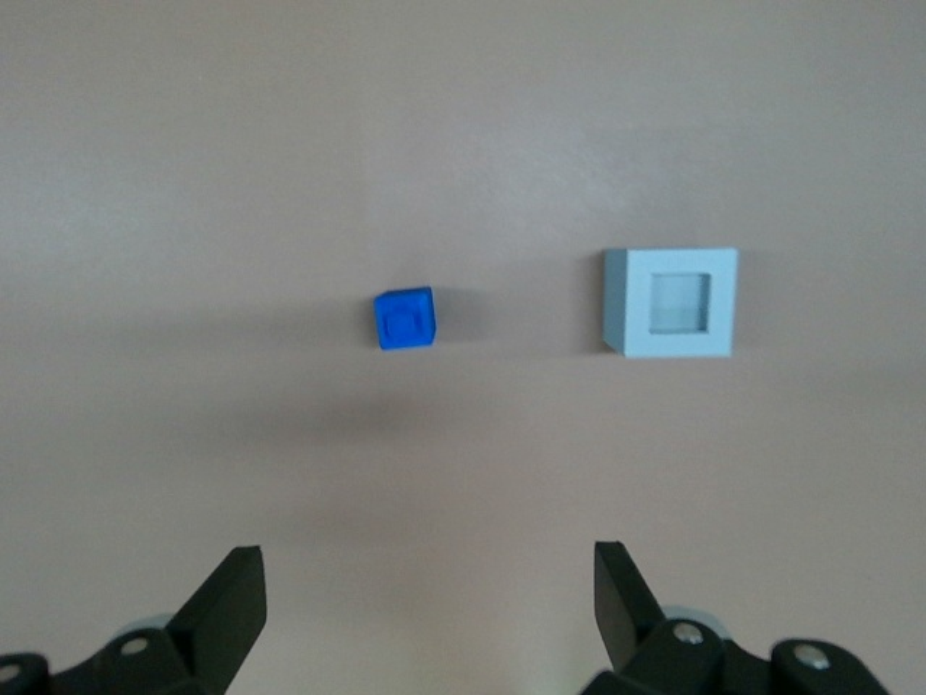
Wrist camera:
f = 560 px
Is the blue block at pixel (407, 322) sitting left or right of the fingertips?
Confirmed: left.
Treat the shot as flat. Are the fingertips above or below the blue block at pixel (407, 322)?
In the shot, the fingertips are below the blue block at pixel (407, 322).
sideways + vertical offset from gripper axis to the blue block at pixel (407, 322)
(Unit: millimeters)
It's 45mm left and 34mm up in the gripper's frame.
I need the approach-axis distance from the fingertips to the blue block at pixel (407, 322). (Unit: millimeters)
324mm along the approach axis.
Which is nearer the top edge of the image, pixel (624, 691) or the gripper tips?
The gripper tips are nearer the top of the image than pixel (624, 691).
